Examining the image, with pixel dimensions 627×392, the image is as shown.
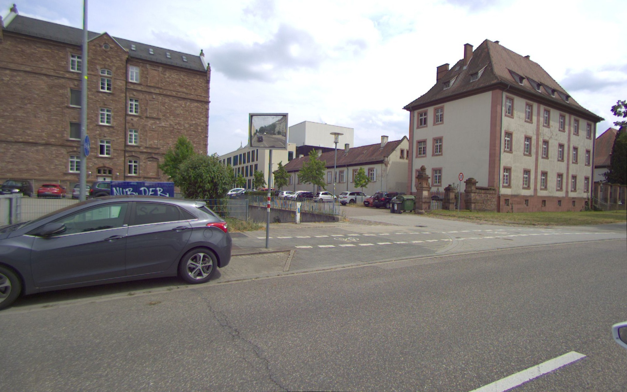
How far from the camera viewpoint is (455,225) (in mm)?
15663

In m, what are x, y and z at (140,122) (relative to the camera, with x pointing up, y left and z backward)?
(9.57, 22.83, -41.94)

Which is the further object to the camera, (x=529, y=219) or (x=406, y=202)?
(x=406, y=202)

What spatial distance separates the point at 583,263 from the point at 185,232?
881 cm

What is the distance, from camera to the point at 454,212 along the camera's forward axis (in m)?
23.5

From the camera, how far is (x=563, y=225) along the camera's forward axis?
18033 millimetres

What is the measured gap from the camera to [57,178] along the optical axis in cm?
3784

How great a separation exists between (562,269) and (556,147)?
39.1 metres

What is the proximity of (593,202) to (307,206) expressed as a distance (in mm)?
44138

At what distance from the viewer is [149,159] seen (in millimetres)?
42731

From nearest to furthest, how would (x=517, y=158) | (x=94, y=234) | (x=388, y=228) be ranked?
(x=94, y=234) < (x=388, y=228) < (x=517, y=158)

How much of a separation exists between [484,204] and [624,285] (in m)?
25.7

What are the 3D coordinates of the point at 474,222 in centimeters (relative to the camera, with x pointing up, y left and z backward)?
(-128, -873, -1764)

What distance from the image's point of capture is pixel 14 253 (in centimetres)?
422

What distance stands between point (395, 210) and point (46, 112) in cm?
4052

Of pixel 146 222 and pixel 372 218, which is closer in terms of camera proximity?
pixel 146 222

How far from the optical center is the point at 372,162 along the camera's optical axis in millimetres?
44667

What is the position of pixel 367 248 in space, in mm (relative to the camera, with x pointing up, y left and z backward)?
(-1361, -1459, -9030)

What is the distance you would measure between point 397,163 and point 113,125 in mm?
36762

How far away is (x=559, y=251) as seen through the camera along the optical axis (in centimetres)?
928

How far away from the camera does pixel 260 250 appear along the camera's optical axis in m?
8.33

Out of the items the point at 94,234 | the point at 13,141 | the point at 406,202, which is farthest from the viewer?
the point at 13,141

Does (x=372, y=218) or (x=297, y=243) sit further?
(x=372, y=218)
